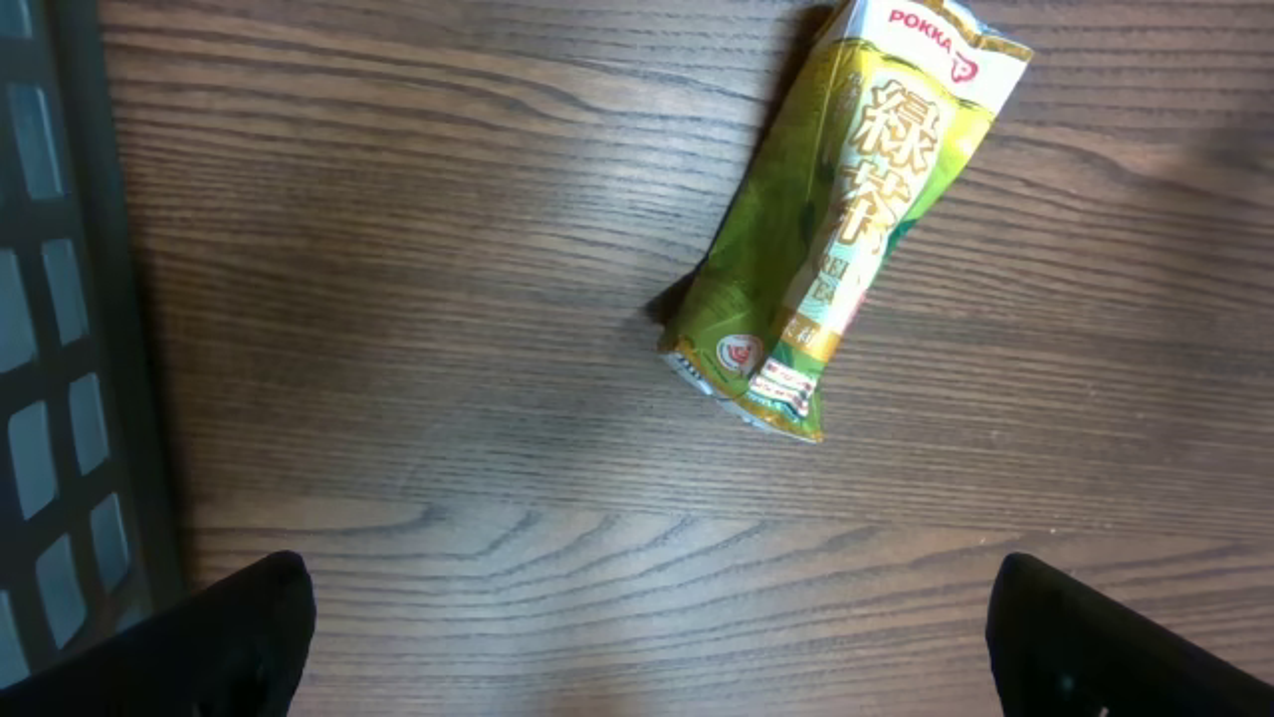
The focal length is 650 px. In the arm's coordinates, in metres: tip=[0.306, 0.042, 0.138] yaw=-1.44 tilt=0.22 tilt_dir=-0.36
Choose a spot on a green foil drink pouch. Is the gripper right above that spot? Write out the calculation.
Green foil drink pouch: pixel (912, 70)
Spot straight below the gripper: (595, 347)
Gap right in the image ~ 0.083 m
Gap up in the image ~ 0.088 m
Image right, in the arm's axes = (cos(yaw), sin(yaw)) = (cos(-1.44), sin(-1.44)) = (0.130, -0.991)
Image up, in the arm's axes = (-sin(yaw), cos(yaw)) = (0.991, 0.130)
Move = gap right * image right + gap up * image up = 0.083 * (0.130, -0.991) + 0.088 * (0.991, 0.130) = (0.098, -0.071) m
New position = tip + move = (0.306, 0.042) + (0.098, -0.071) = (0.404, -0.029) m
Length of the move = sqrt(0.098**2 + (-0.071)**2) = 0.121 m
Lined up (within 0.02 m)? 0.121 >= 0.02, so no
